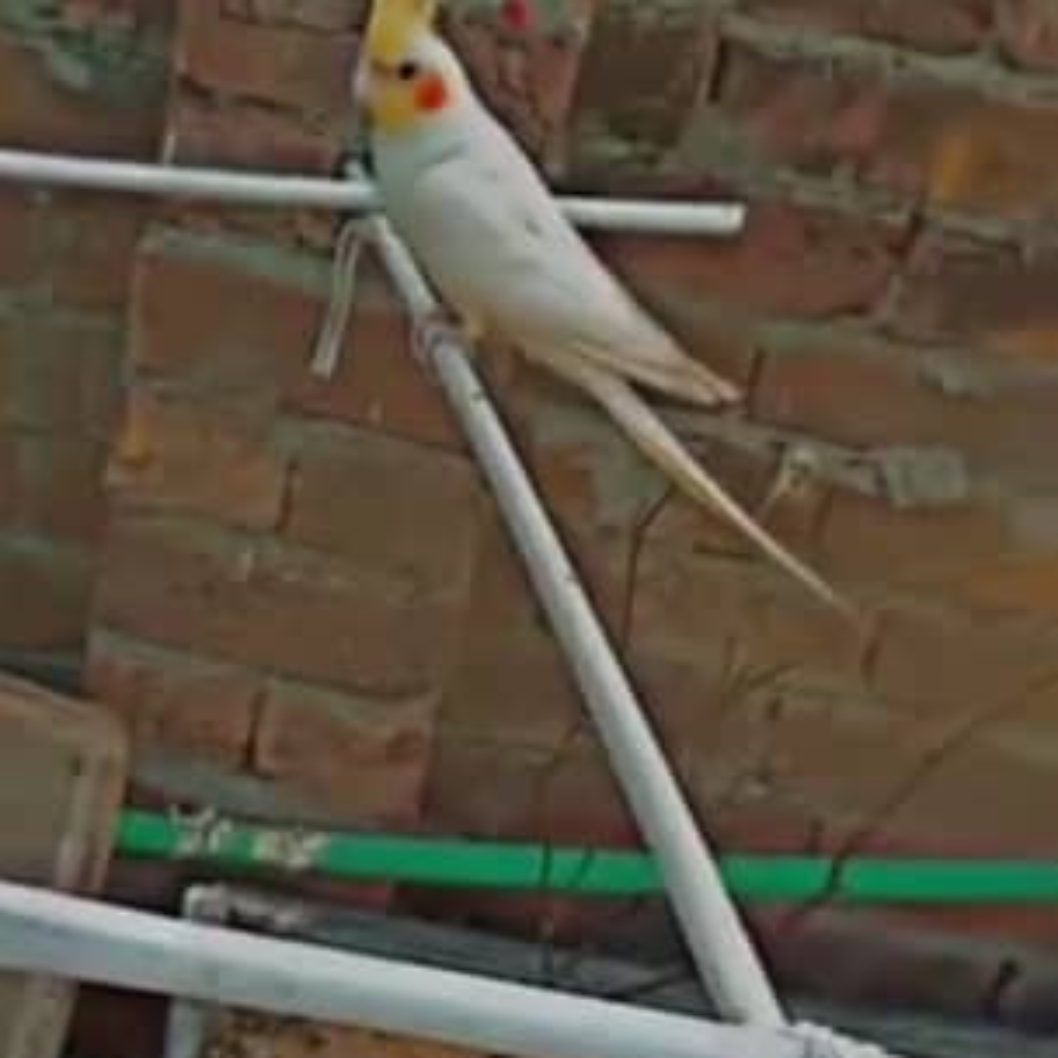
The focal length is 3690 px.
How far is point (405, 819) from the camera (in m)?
2.26
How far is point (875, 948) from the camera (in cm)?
230.3
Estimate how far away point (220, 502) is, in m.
2.15
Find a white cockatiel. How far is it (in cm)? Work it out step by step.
Position in the image: (516, 245)
Edge pixels: (363, 36), (837, 607)
Apparent span = √((837 - 363)² + (607 - 36)²) = 742 px
True span ≈ 32.7 cm
Distance = focal length · true span / apparent span = 3690 · 32.7 / 742 = 162.6 cm
